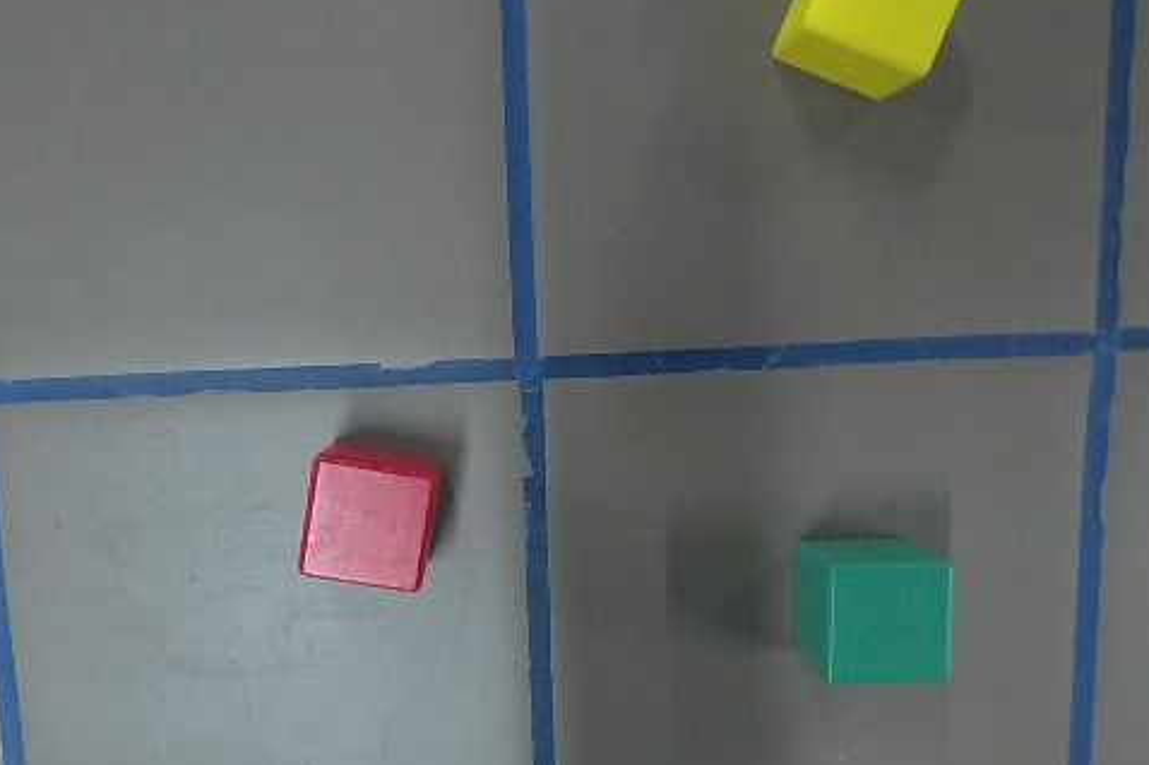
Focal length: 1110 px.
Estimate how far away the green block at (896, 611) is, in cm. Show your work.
Real span ≈ 6.1 cm
Edge pixels: (796, 611), (953, 611)
Apparent span = 953 − 796 = 157 px
Distance from the camera = focal length × real span / apparent span = 1110 × 6.1 / 157 = 43.1 cm
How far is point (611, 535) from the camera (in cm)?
48.2
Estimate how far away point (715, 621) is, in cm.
48.7
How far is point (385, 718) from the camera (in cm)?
49.8
